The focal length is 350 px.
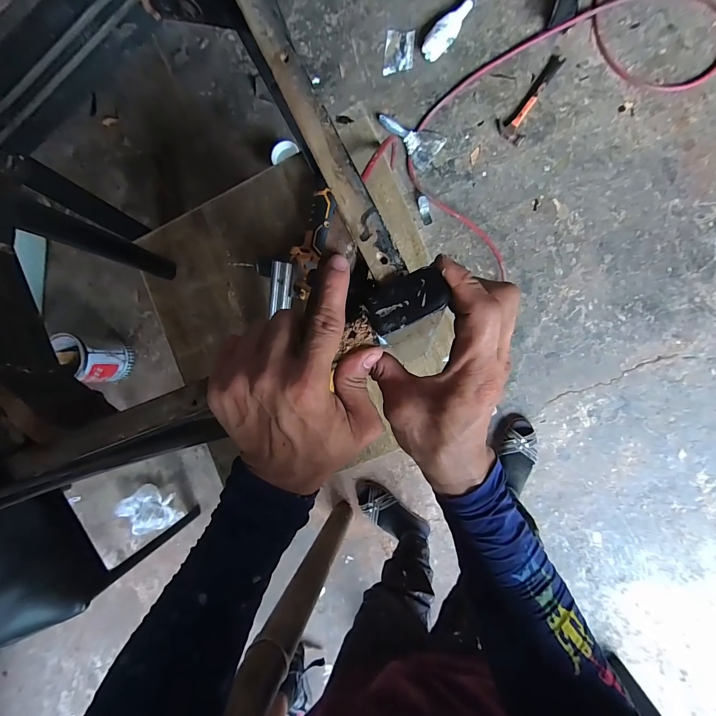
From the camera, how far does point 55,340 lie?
109.6 centimetres

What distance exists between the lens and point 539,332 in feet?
3.486

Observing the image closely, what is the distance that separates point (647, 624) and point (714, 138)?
1.448m

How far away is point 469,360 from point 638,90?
139.1cm

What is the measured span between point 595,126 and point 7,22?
52.49 inches

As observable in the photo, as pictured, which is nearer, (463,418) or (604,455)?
(463,418)

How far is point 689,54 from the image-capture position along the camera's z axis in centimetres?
101.5

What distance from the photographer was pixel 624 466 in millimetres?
1023

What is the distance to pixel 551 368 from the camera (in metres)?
1.058

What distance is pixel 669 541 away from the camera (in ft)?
3.367

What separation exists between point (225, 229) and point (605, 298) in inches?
41.91

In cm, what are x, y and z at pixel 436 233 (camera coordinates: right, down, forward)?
(25.3, -40.1, 111.8)

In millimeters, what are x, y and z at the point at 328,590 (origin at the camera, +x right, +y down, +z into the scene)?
(-101, 790, 1173)

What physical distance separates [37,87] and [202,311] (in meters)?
0.422

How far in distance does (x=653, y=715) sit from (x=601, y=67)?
1.864 m

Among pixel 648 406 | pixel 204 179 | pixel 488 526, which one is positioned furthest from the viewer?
pixel 204 179

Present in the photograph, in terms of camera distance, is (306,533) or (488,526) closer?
(488,526)

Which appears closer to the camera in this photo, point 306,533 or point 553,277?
point 553,277

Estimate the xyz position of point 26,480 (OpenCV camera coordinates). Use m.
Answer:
(-0.277, 0.103, 0.290)

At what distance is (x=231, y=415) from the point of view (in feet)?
0.733

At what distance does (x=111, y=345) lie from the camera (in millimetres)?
1187

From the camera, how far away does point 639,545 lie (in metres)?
1.040

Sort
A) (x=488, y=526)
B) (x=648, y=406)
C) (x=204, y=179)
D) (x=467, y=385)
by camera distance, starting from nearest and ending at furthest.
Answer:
(x=467, y=385) → (x=488, y=526) → (x=648, y=406) → (x=204, y=179)
